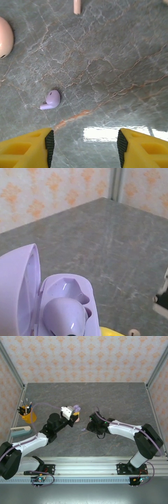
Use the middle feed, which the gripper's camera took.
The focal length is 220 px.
- At what distance from the camera does the spot at (137, 195) appear?
Options: 149.1 centimetres | 81.5 centimetres | 272.6 centimetres | 498.5 centimetres
- 81.5 centimetres
- Distance of the spot at (35, 208) from the lens?
Options: 63.8 centimetres | 120.4 centimetres | 33.8 centimetres
- 63.8 centimetres
- How much distance lies between the spot at (8, 232) and the spot at (35, 208), point to point?
Options: 7.3 centimetres | 10.8 centimetres
- 10.8 centimetres
- Let me know the depth of the spot at (8, 232).
Options: 21.8 centimetres | 58.6 centimetres | 35.7 centimetres
- 58.6 centimetres
